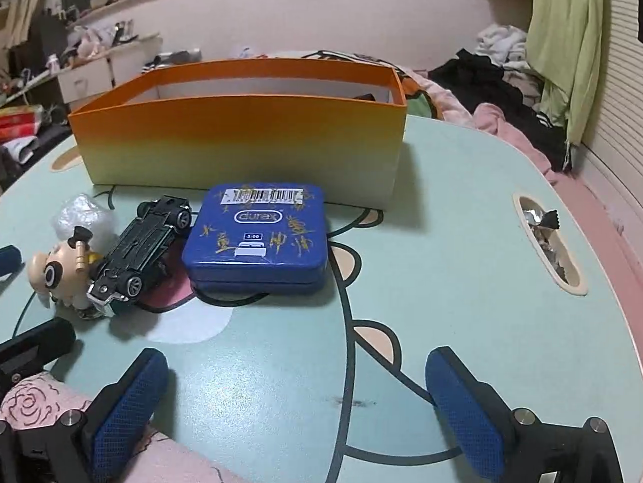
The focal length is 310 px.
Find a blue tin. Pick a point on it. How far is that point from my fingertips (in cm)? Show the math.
Where the fingertips would meet: at (298, 347), depth ≈ 12.9 cm
Blue tin: at (258, 237), depth ≈ 13.1 cm
Forward = object depth - fingertip depth = 13.1 - 12.9 = 0.2 cm
Right of the fingertips ≈ -1.7 cm
Down from the fingertips ≈ -4.7 cm
Distance = sqrt(forward^2 + right^2 + down^2) = sqrt(0.2^2 + (-1.7)^2 + (-4.7)^2) = 5.0 cm
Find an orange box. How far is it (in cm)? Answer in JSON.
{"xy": [258, 119], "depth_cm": 16.1}
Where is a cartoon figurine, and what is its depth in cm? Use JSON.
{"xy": [58, 276], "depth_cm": 11.1}
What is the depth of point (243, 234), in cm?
13.2
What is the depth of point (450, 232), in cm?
17.1
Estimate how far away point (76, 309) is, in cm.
12.8
